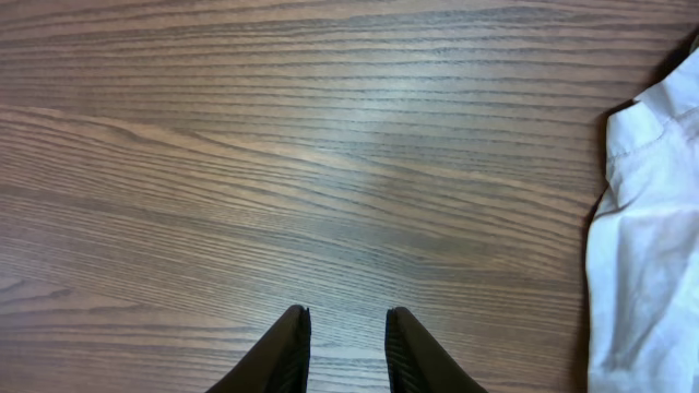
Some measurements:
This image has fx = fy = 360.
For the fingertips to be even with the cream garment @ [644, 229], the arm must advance 14.0 centimeters.
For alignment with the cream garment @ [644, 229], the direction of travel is right.
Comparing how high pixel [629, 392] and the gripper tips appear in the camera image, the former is lower.
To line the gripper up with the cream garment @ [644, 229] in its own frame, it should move 20.5 centimeters to the right and 5.1 centimeters down.
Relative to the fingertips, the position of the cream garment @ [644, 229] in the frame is higher.
